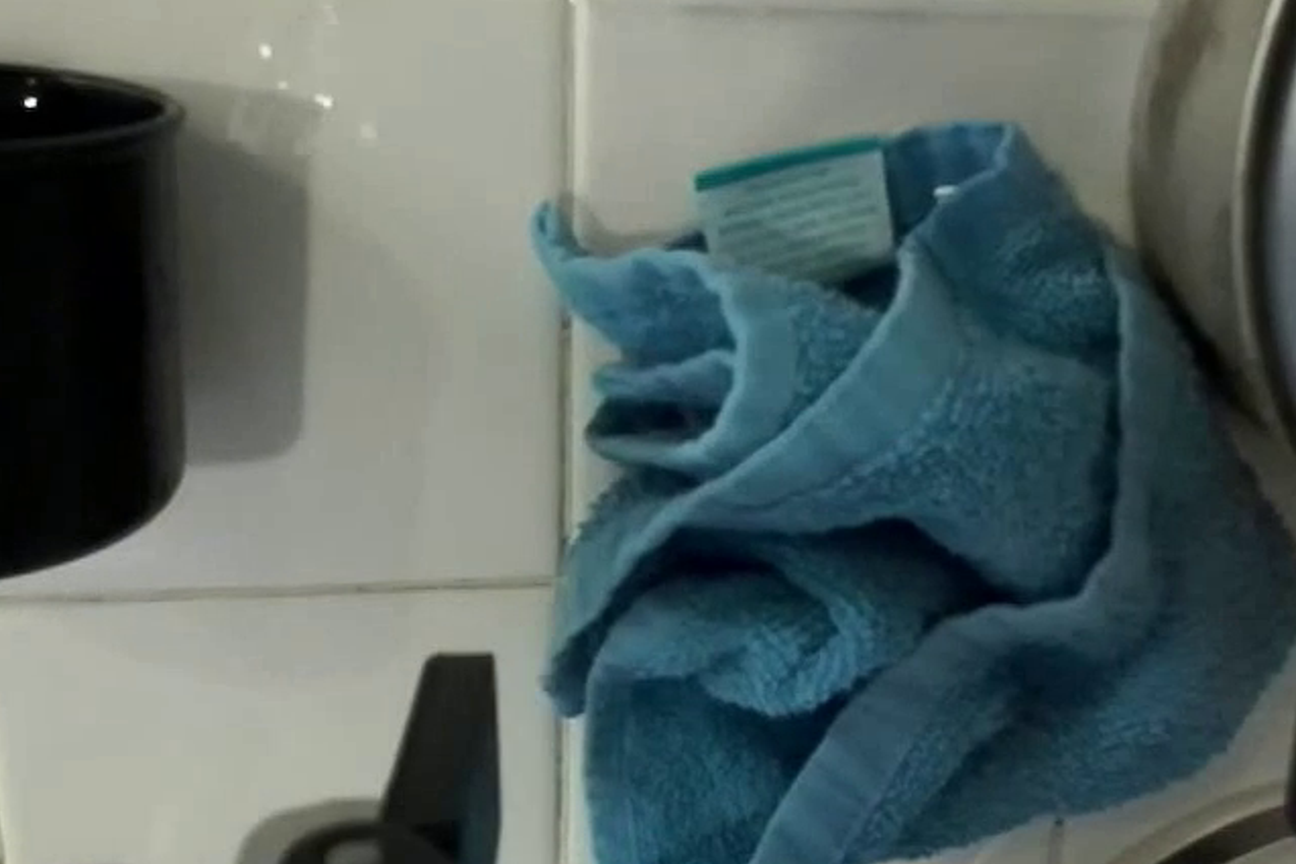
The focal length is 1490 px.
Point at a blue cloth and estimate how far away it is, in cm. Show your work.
Position in the image: (928, 600)
Endpoints: (559, 608), (1226, 441)
Size in pixels = √((1226 - 559)² + (608 - 441)²) = 688 px
Real size ≈ 11.9 cm
Distance = focal length × real size / size in pixels = 1490 × 11.9 / 688 = 25.8 cm
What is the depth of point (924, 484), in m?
0.225
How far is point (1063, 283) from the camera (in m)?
0.259
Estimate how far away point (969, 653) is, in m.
0.263
